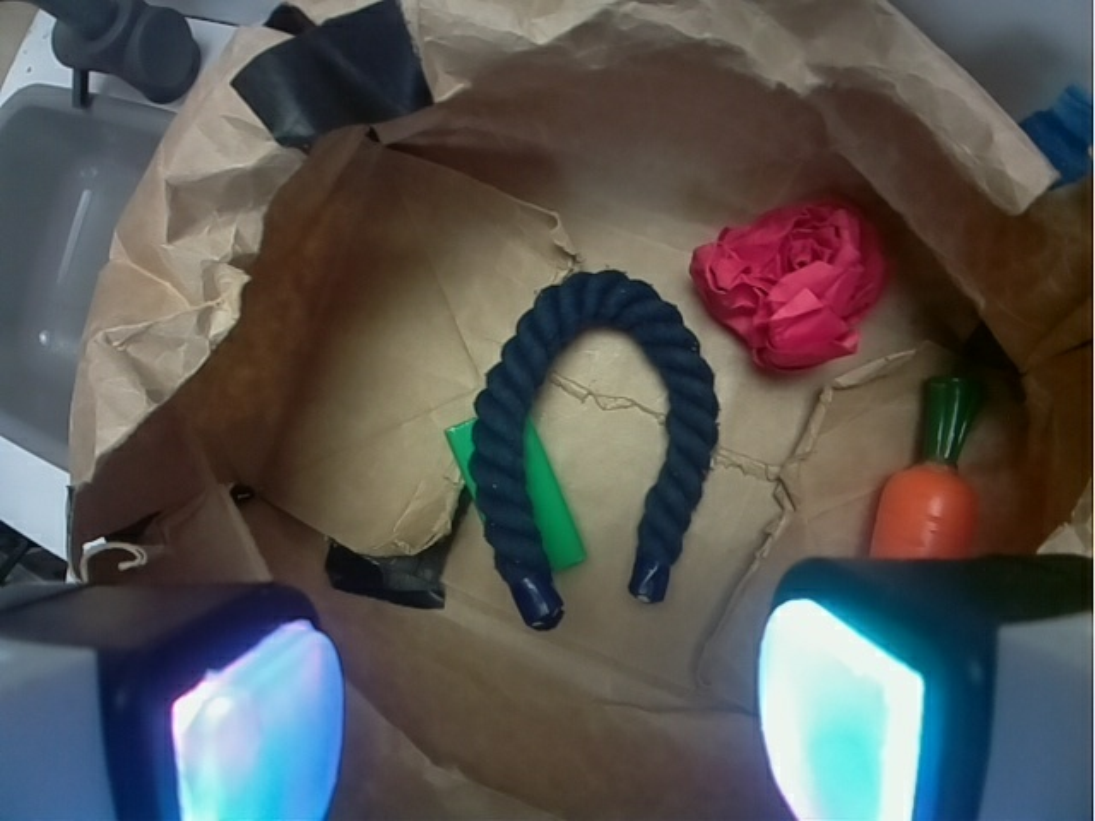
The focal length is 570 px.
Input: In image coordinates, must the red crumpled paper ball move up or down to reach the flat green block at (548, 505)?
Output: down
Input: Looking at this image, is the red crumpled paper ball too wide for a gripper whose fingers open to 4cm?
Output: yes
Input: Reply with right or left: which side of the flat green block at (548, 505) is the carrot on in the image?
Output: right
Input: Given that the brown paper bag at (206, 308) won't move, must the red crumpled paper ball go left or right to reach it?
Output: left
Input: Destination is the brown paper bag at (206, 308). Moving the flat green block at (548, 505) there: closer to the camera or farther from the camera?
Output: closer
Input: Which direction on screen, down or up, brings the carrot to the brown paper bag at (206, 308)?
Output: up
